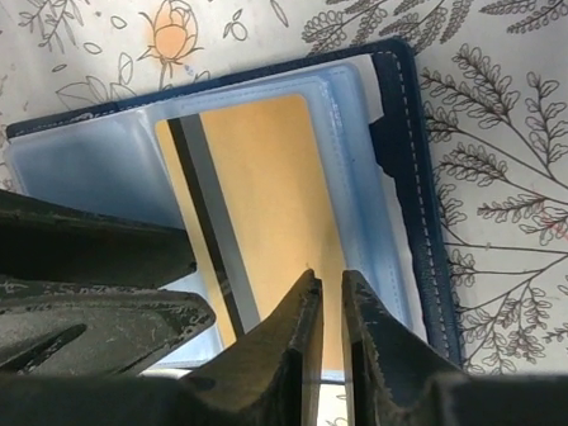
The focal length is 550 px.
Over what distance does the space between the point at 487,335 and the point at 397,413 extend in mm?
110

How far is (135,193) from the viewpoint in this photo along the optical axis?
19.5 cm

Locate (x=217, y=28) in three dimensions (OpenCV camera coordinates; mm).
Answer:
(-19, -54, 163)

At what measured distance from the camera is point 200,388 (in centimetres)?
7.2

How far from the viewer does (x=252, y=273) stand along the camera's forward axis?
17.8cm

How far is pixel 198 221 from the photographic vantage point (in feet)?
0.60

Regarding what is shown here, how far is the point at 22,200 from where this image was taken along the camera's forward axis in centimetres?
17.5

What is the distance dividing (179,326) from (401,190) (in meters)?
0.08

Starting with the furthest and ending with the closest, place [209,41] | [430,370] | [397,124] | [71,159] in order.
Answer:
1. [71,159]
2. [209,41]
3. [397,124]
4. [430,370]

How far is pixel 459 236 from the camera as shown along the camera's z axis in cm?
14.9

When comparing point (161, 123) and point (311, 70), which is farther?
point (161, 123)

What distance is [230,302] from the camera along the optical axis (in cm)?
18.7

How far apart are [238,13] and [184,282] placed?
0.09 metres

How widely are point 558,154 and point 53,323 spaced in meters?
0.14

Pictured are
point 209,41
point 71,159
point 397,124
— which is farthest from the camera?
point 71,159

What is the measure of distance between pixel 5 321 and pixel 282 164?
82mm

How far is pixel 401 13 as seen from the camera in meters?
0.14

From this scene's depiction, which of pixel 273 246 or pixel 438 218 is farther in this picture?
pixel 273 246

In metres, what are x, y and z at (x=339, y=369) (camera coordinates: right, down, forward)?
(0.019, 0.053, 0.184)

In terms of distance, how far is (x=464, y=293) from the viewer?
0.507ft

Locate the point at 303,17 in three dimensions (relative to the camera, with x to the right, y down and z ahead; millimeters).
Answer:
(6, -53, 149)

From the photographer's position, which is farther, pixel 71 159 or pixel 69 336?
pixel 71 159

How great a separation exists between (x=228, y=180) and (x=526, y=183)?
0.09 m
